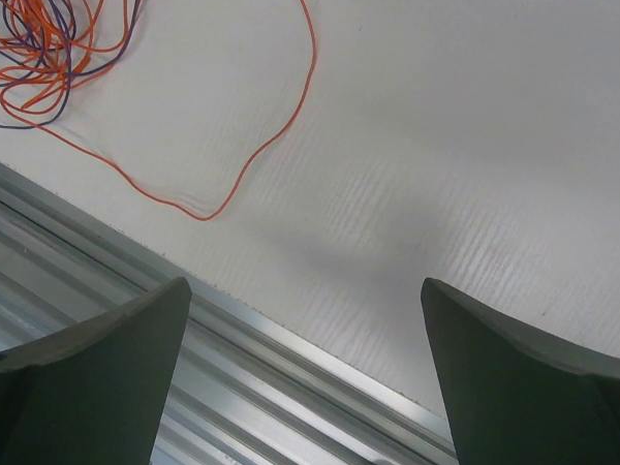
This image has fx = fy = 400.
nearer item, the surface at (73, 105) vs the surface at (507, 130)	The surface at (507, 130)
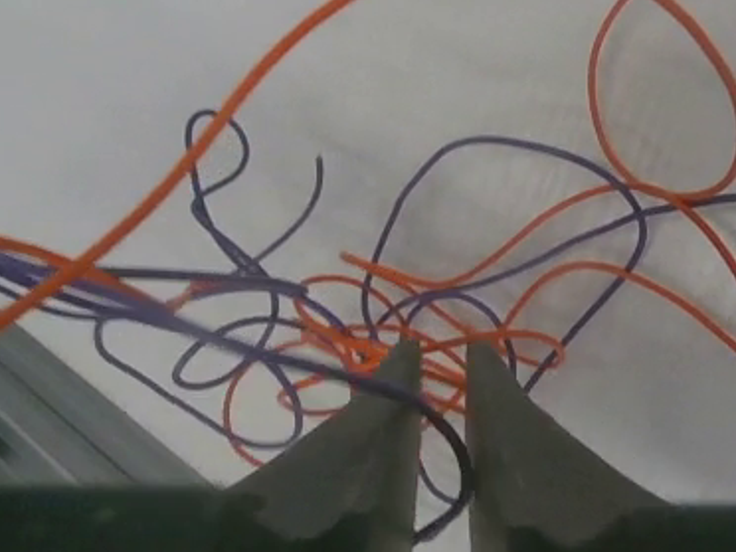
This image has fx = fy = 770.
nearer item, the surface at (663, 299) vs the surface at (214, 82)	The surface at (663, 299)
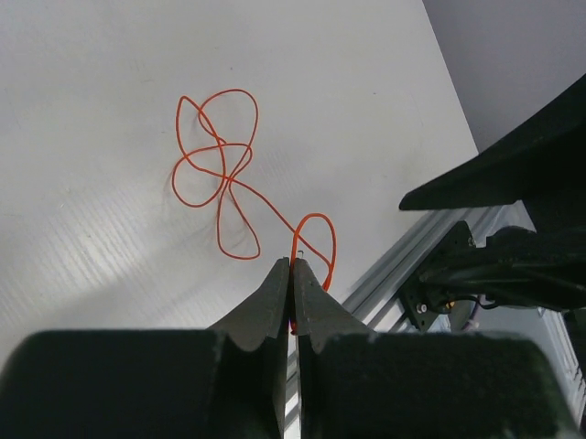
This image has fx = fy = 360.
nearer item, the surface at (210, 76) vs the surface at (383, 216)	The surface at (210, 76)
